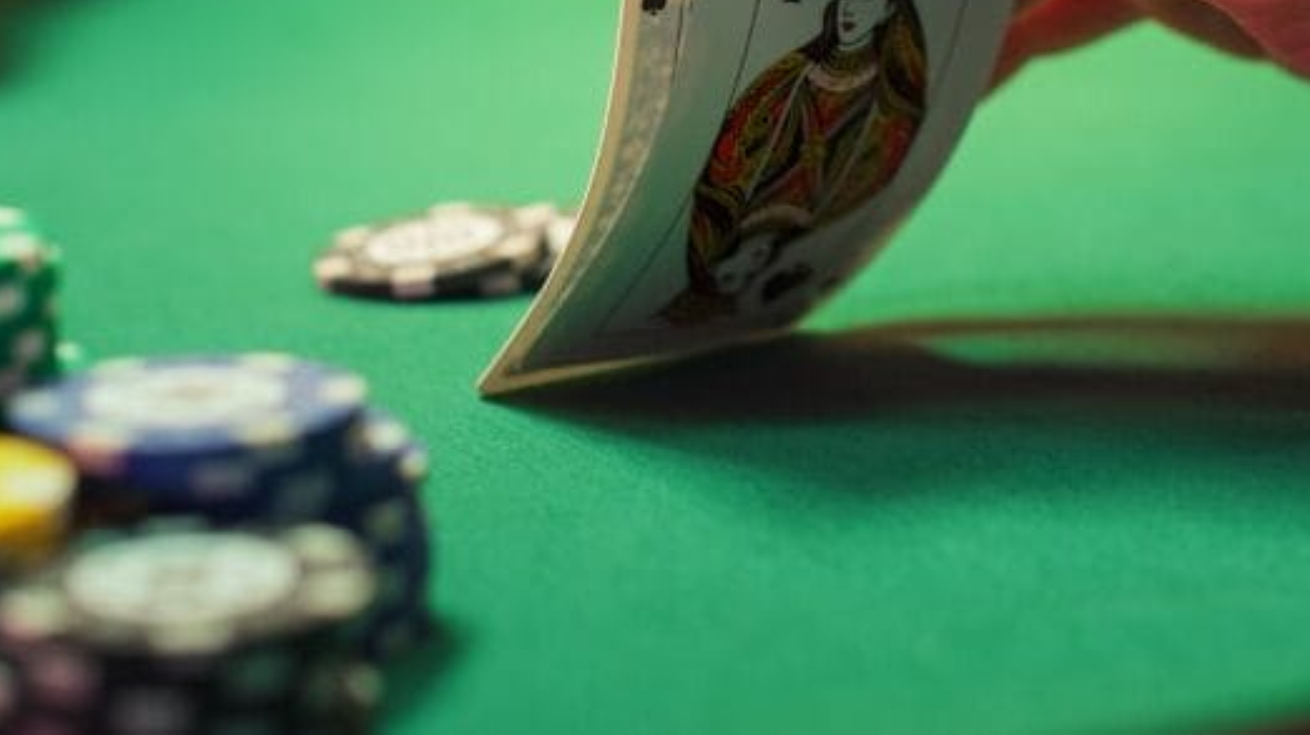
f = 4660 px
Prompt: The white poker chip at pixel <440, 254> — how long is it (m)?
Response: 0.038 m.

